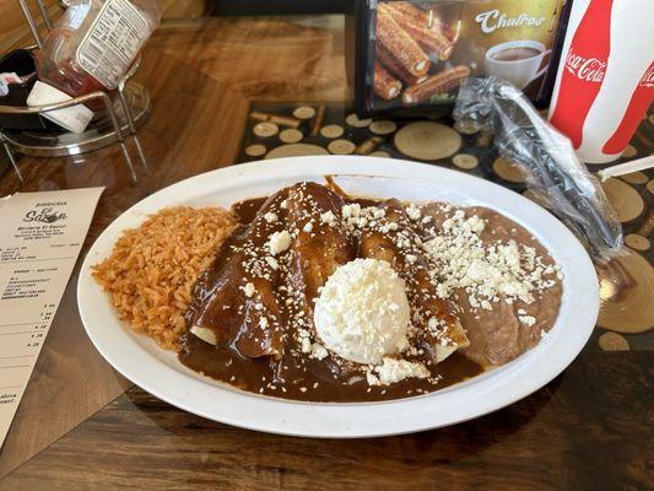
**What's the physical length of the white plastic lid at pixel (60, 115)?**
Approx. 0.054 metres.

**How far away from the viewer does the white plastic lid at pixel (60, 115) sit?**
Approx. 0.588 metres.

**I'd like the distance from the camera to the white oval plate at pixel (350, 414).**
Approx. 0.401 metres.

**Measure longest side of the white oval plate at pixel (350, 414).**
Approx. 0.312 metres.

